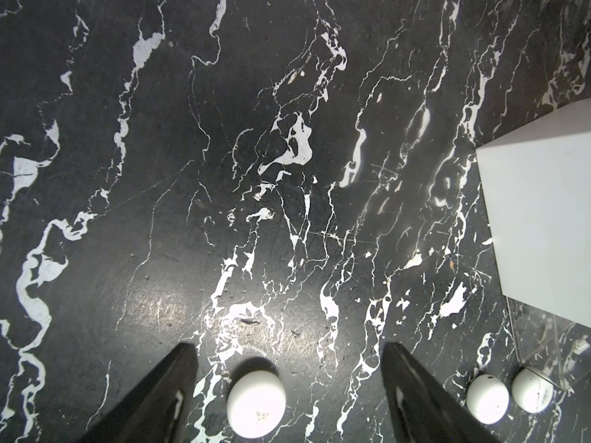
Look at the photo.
distance camera the point at (x=56, y=220)
around 16.6 centimetres
I'd like to know which is nearer the camera: the point at (x=4, y=219) or the point at (x=467, y=77).
the point at (x=4, y=219)
Is the camera closer to the point at (x=480, y=352) than to the point at (x=401, y=64)? Reply YES or NO.
NO
The point at (x=396, y=361) nearer to the lens than the point at (x=242, y=41)? Reply YES or NO.
YES
How much is the distance from the point at (x=401, y=64) to the point at (x=467, y=77)?
around 7.9 centimetres
